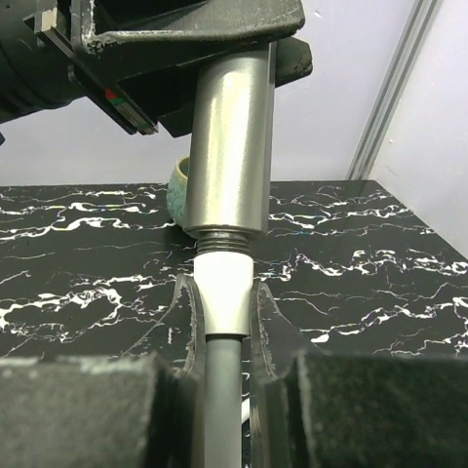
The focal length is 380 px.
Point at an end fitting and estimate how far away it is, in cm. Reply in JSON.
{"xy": [224, 278], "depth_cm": 12.9}
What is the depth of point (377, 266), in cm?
55.9
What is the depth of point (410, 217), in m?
0.697
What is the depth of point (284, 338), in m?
0.087
